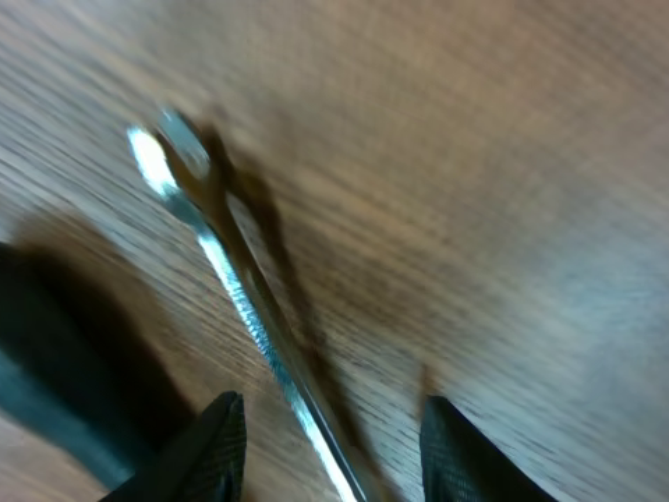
1. i need the depth for the spot at <466, 21>
Its depth is about 0.078 m.
2. In this image, is the spot at <396, 400> over 0.05 m away from the camera?
yes
3. Work out how far the spot at <485, 240> is from the camera's viewpoint.
The depth is 0.089 m.
4. What distance is the spot at <250, 269> from the camera at?
I'd estimate 0.087 m.
